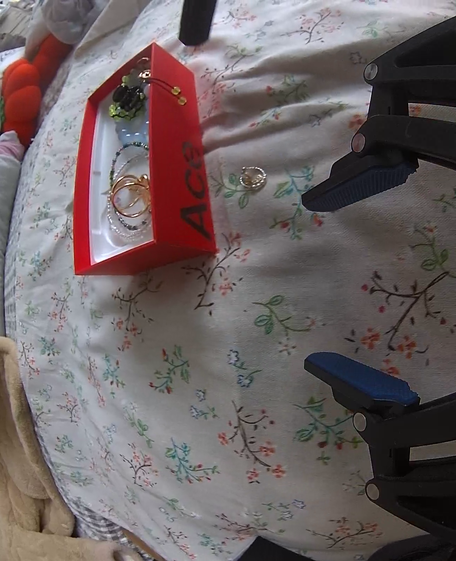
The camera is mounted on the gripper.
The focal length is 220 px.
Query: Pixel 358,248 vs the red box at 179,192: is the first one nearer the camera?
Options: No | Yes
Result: Yes
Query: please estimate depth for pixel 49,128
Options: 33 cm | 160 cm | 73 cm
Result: 33 cm
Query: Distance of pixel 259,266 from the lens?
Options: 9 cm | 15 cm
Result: 15 cm
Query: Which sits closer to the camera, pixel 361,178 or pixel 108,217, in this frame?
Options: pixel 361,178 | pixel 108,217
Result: pixel 361,178
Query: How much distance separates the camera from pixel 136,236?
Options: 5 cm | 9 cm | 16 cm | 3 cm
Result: 16 cm
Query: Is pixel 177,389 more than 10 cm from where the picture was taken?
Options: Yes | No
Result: Yes
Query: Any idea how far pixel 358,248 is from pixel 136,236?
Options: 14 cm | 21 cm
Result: 14 cm
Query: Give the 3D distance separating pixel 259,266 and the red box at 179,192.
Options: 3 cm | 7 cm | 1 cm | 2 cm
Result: 7 cm
